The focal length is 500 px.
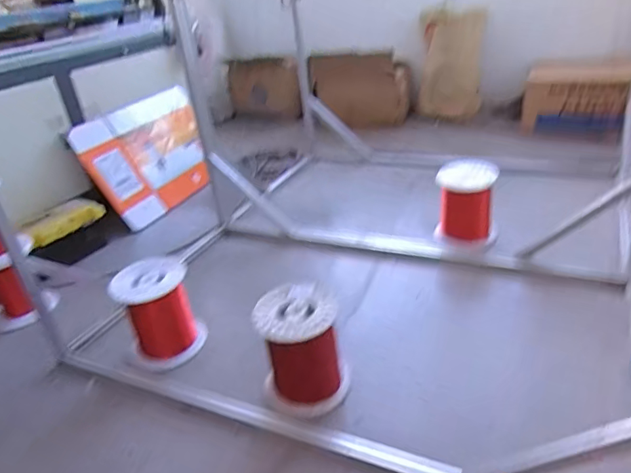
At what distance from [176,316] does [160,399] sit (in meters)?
0.238

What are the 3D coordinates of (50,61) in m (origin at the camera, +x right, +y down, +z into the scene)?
(-0.990, -0.654, 1.873)

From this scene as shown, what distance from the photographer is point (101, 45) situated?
208.7 cm

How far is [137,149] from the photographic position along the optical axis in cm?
226.4

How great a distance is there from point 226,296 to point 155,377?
39.6cm

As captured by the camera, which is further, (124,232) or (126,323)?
(124,232)

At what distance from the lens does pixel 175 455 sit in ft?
3.487

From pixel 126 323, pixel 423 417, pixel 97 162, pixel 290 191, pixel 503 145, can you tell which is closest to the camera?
pixel 423 417

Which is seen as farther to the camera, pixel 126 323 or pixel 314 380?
pixel 126 323

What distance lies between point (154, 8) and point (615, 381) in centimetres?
237.1

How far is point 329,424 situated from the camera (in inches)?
44.48

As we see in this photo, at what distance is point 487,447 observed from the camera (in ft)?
3.405

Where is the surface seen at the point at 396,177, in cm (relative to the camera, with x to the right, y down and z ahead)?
(36.9, -26.8, 228.9)

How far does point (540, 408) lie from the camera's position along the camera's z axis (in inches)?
43.37

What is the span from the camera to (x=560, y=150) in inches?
100.17

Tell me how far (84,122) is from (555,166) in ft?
7.418

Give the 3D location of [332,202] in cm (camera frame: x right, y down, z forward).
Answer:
(7.1, -14.5, 211.7)

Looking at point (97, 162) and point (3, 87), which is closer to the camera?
point (3, 87)

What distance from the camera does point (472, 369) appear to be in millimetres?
1254

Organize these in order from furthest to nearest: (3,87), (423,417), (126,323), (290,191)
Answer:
(290,191) → (3,87) → (126,323) → (423,417)

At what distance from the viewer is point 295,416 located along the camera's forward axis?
3.751ft

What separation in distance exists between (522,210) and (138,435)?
226.6 cm

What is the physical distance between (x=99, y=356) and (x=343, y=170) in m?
1.413
